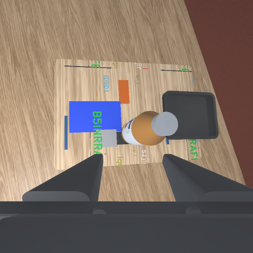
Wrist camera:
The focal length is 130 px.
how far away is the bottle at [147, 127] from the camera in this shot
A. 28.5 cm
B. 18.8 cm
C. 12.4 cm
B. 18.8 cm
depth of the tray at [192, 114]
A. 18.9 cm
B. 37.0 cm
B. 37.0 cm
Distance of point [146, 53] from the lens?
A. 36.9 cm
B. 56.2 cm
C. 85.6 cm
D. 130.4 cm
A. 36.9 cm
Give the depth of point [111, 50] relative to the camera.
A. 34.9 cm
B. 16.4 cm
A. 34.9 cm
